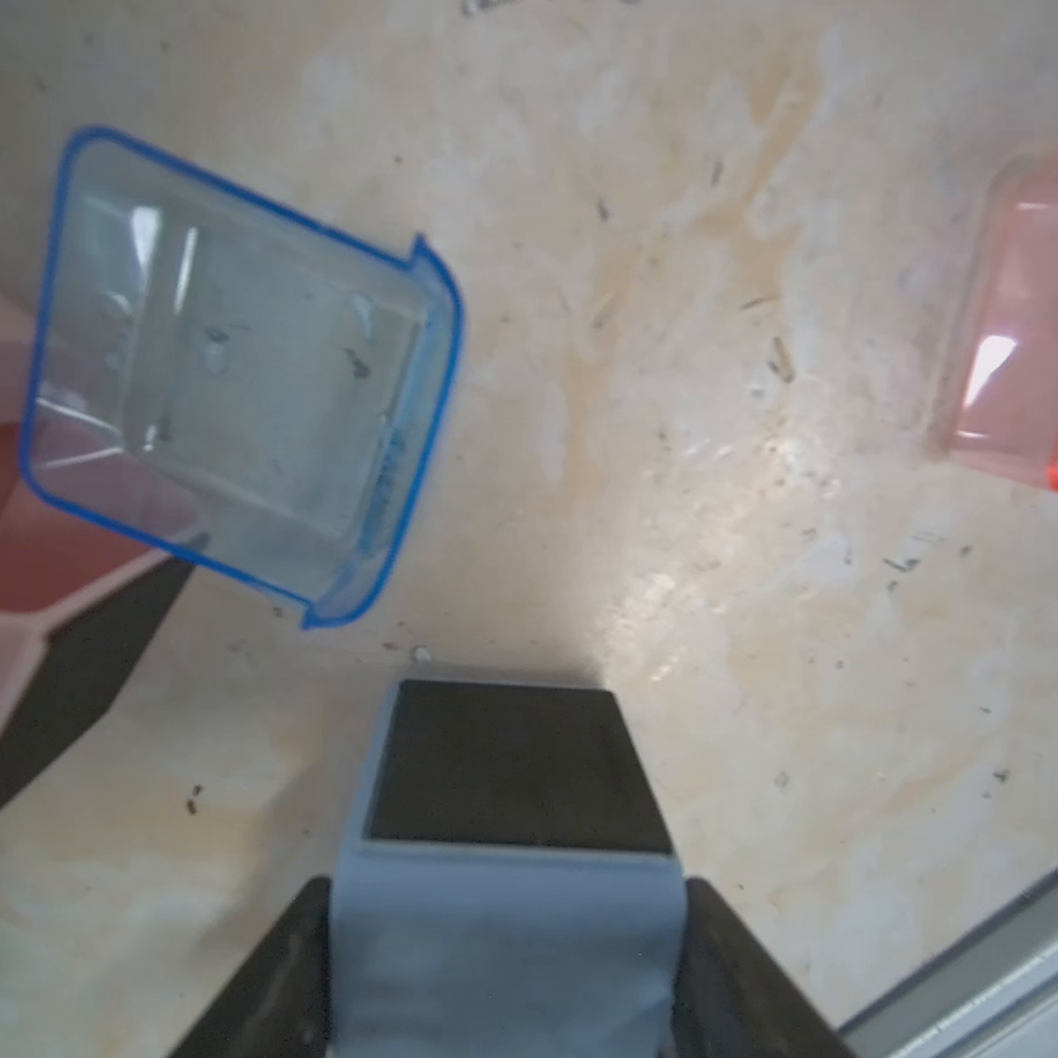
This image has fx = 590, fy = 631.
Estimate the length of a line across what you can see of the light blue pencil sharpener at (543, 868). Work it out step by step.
Actual size ≈ 4.7 cm
Edge pixels: (336, 868), (681, 868)
Size in pixels = 681 - 336 = 345 px
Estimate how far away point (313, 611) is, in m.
0.116
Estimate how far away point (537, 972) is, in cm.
8.0
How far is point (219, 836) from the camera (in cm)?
13.2
